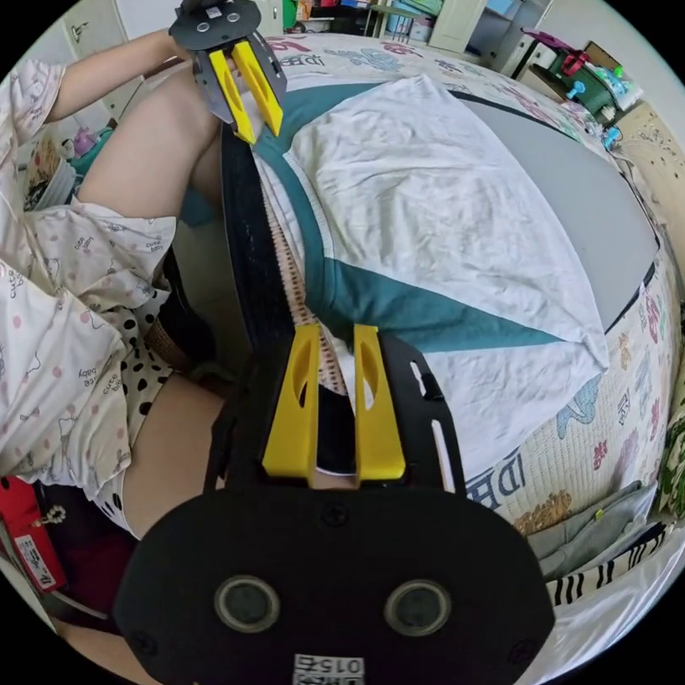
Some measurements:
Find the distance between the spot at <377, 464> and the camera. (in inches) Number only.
2.4
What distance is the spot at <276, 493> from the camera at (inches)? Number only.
1.9
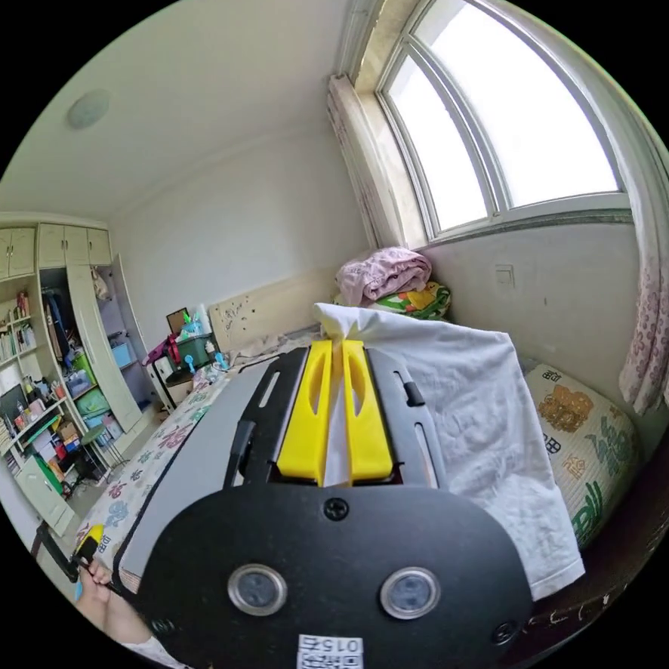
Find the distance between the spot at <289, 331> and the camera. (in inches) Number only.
106.9
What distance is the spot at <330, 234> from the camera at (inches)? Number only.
97.3
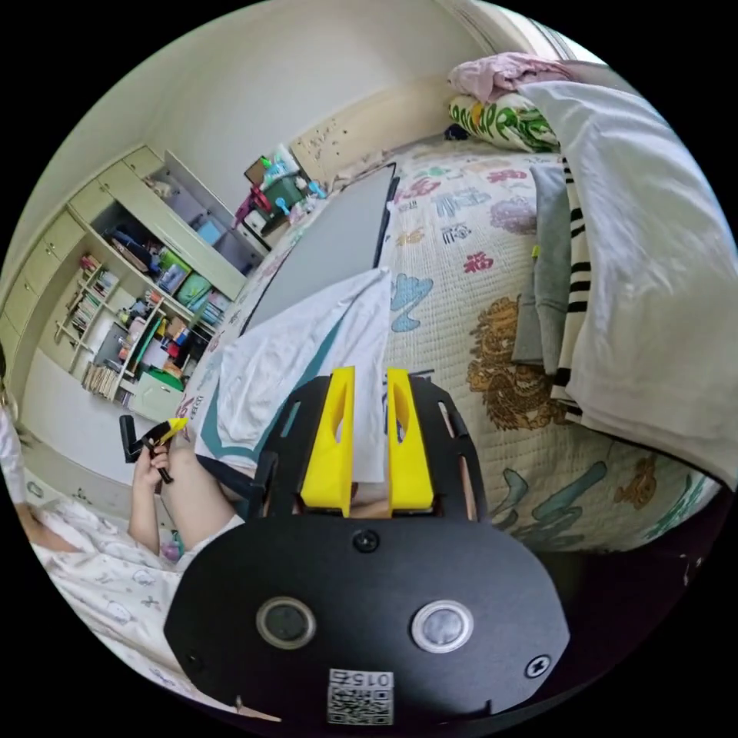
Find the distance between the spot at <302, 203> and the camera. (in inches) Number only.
64.3
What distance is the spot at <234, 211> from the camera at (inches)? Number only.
80.0
